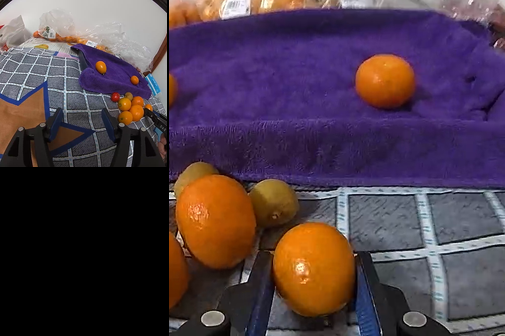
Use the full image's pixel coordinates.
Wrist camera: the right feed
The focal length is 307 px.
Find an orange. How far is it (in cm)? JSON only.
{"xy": [314, 269], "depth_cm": 10.1}
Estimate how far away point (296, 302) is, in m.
0.102
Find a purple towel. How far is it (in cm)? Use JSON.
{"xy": [308, 123], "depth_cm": 14.5}
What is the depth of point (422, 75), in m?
0.231
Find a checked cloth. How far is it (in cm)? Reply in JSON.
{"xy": [483, 242], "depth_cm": 13.0}
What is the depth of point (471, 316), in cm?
10.7
